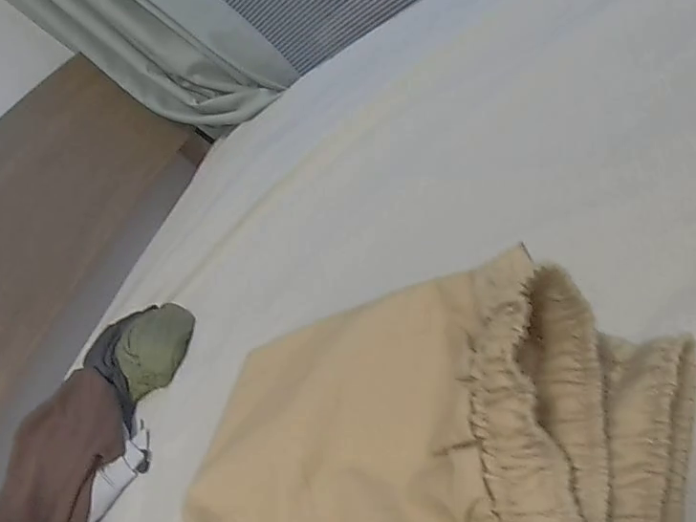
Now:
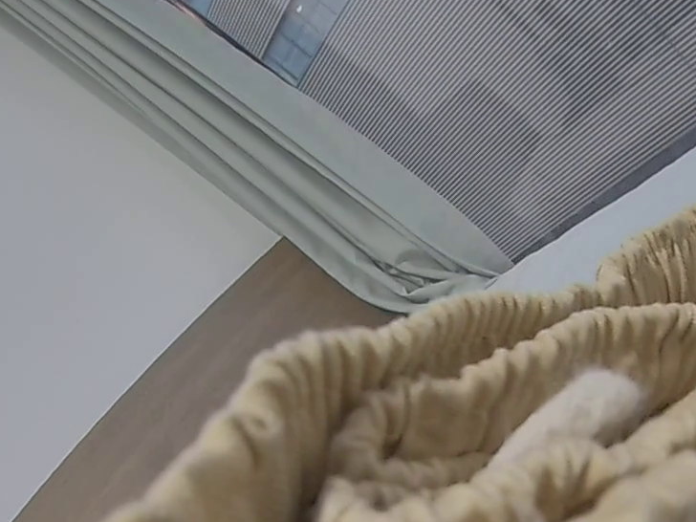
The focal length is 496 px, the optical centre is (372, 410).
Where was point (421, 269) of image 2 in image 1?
[212, 81]
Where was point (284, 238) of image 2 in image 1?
[78, 53]
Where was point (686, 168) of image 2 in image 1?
out of view
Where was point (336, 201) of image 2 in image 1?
[135, 17]
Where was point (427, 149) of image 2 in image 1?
out of view
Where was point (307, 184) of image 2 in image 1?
[108, 1]
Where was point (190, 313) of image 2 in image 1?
out of view
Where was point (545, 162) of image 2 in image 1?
out of view
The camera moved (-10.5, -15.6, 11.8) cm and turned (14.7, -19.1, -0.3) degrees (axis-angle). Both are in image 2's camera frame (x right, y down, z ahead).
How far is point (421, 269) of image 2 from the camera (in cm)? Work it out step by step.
Same point in image 1: (212, 81)
Lens distortion: too large to triangulate
Depth ≈ 121.1 cm
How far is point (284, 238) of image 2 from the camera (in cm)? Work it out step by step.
Same point in image 1: (78, 53)
Lens distortion: too large to triangulate
Depth ≈ 128.5 cm
